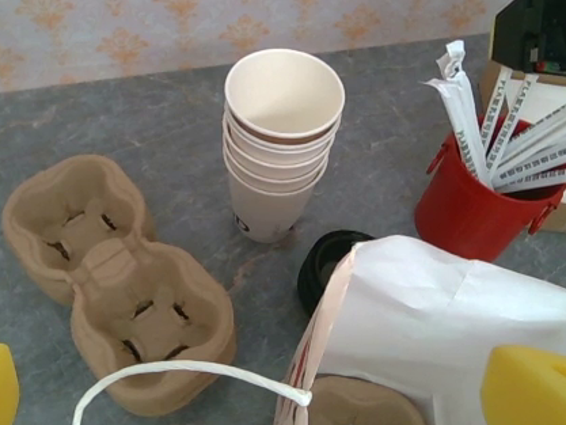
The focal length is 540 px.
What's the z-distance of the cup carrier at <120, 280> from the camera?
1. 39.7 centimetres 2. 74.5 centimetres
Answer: 1. 39.7 centimetres
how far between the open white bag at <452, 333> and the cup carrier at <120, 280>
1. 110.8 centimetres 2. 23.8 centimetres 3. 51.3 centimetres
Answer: 2. 23.8 centimetres
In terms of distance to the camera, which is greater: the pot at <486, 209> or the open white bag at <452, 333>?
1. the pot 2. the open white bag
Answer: 1. the pot
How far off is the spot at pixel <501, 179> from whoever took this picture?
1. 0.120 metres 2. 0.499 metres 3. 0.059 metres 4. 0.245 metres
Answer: 2. 0.499 metres
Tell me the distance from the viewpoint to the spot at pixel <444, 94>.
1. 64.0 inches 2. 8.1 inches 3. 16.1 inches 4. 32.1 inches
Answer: 3. 16.1 inches
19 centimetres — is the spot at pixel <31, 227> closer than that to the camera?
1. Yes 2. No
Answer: 2. No
